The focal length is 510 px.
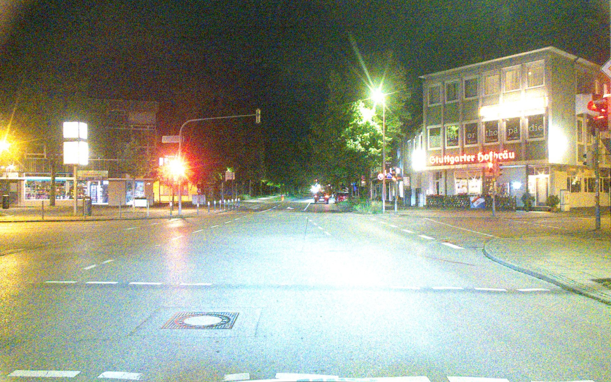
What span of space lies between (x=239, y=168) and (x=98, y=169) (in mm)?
19860

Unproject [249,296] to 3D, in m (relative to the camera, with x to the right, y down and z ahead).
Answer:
(-0.88, 1.50, 7.44)

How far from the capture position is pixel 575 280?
8.74 m

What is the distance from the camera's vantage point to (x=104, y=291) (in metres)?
7.81

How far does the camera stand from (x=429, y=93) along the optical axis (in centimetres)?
4086

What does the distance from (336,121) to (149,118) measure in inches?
862

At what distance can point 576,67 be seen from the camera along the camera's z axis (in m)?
35.8

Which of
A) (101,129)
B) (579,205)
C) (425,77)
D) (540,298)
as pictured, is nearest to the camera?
(540,298)

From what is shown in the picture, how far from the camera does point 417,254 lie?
12.6 meters

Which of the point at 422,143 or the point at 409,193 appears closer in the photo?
the point at 422,143

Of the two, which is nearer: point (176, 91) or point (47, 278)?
point (47, 278)

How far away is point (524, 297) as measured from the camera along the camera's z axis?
767 centimetres

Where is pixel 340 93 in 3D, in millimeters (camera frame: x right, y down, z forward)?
(2378, -7173, 40823)

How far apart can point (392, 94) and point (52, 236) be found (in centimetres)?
2757

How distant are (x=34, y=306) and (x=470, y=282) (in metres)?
6.72

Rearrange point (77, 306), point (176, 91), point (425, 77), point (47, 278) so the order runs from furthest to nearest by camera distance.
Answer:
1. point (176, 91)
2. point (425, 77)
3. point (47, 278)
4. point (77, 306)

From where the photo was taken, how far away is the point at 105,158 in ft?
168

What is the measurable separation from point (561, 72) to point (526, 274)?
2905cm

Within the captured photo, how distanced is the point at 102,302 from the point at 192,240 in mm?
8752

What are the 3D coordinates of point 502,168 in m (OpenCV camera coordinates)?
(14.33, -1.40, 38.33)

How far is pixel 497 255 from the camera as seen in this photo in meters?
12.1

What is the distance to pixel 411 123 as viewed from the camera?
1933 inches

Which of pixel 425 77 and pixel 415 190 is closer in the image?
pixel 425 77
